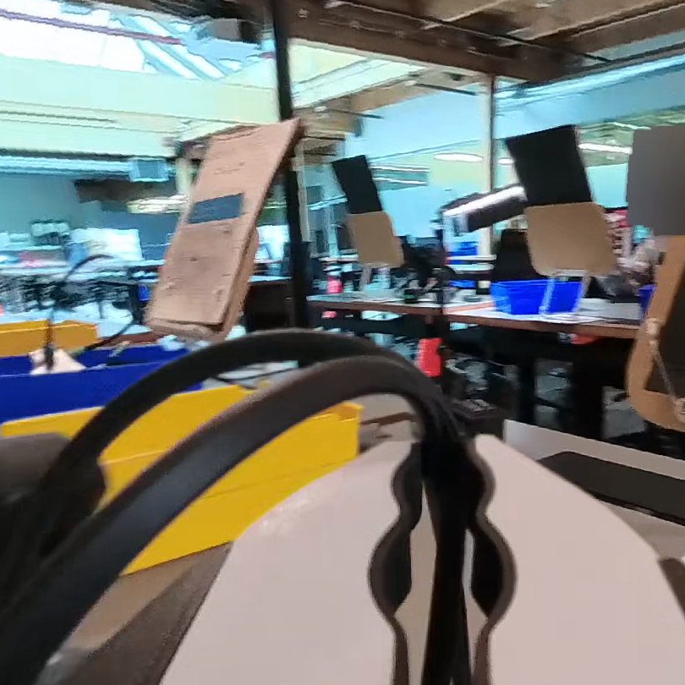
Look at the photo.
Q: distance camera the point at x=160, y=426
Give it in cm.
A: The scene depth at the point at x=160, y=426 is 74.0 cm.
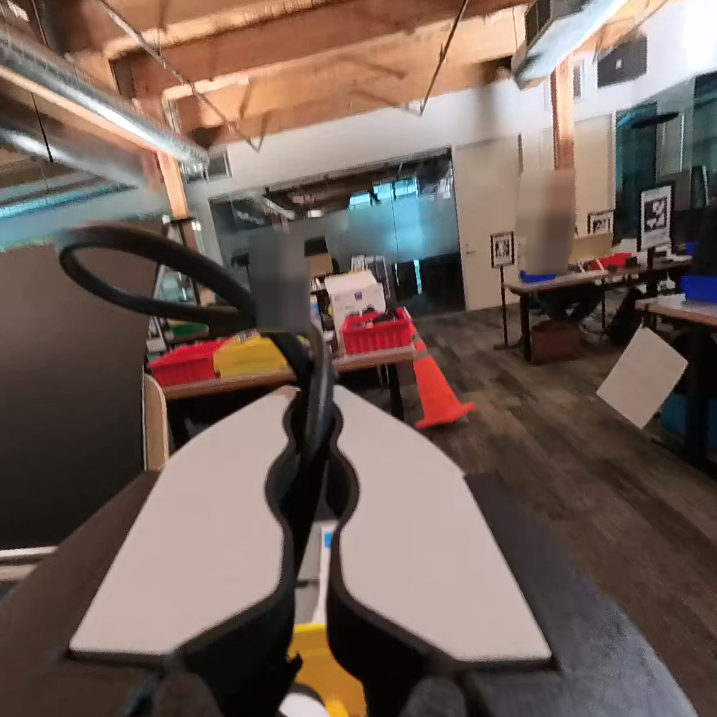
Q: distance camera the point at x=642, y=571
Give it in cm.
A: The scene depth at the point at x=642, y=571 is 163.8 cm.
